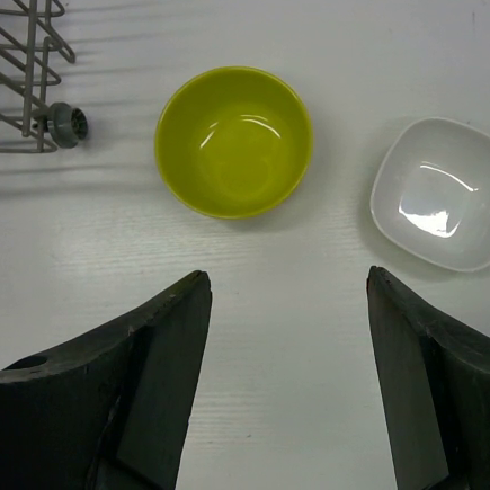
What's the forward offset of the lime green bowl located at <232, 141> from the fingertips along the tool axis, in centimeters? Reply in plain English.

Around 19.9cm to go.

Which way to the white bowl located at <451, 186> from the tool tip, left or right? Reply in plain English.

Easy: right.

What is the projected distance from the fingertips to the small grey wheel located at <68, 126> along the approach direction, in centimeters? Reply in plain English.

Still 19.1cm.

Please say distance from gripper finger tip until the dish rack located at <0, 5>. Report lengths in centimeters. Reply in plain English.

My estimate: 39.1cm.

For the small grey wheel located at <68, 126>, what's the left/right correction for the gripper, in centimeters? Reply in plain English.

Estimate: 17.3cm to the left.

